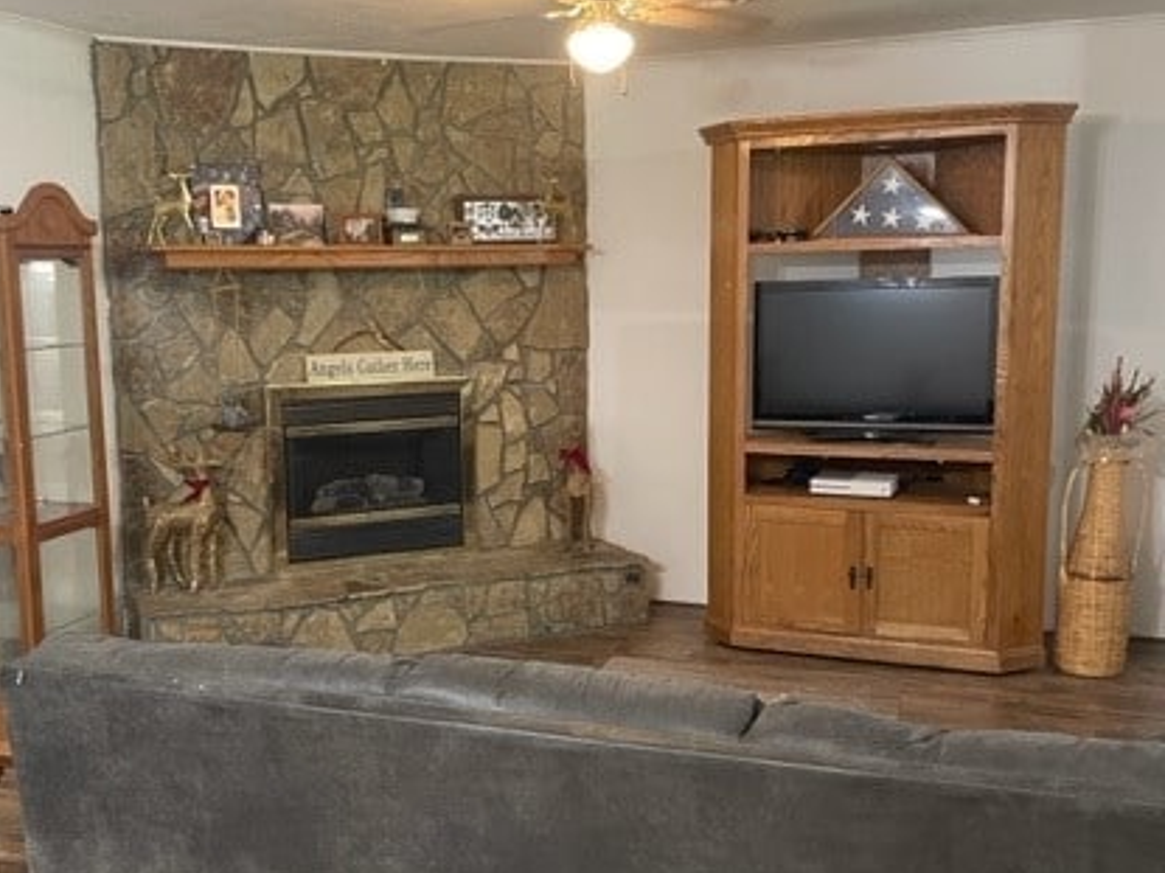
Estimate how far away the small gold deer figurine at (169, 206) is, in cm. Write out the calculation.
Opposite edges: (172, 172), (172, 245)
Actual span ≈ 28.8 cm
Span in pixels = 245 - 172 = 73 px
Focal length ≈ 1320 px
Depth = focal length * actual span / span in pixels = 1320 * 28.8 / 73 = 520.8 cm
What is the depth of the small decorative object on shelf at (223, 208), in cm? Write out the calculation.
Opposite edges: (228, 164), (228, 244)
Actual span ≈ 31.7 cm
Span in pixels = 244 - 164 = 80 px
Depth = focal length * actual span / span in pixels = 1320 * 31.7 / 80 = 523.0 cm
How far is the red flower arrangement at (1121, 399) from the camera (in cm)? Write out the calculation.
Opposite edges: (1136, 368), (1098, 439)
Actual span ≈ 30.1 cm
Span in pixels = sqrt((1136 - 1098)^2 + (439 - 368)^2) = 81 px
Depth = focal length * actual span / span in pixels = 1320 * 30.1 / 81 = 490.5 cm
